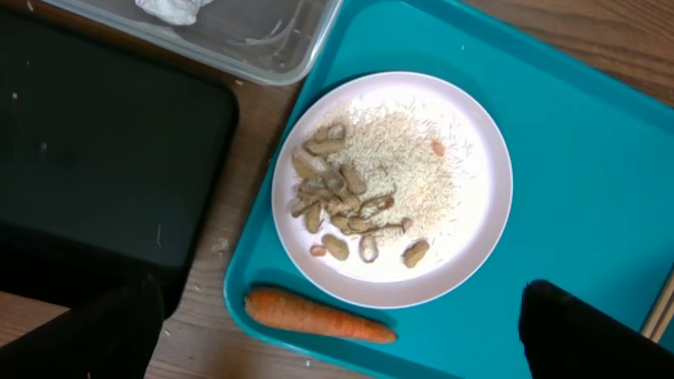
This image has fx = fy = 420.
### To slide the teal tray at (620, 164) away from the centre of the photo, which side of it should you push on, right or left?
Left

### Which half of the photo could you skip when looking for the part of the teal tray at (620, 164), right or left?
Left

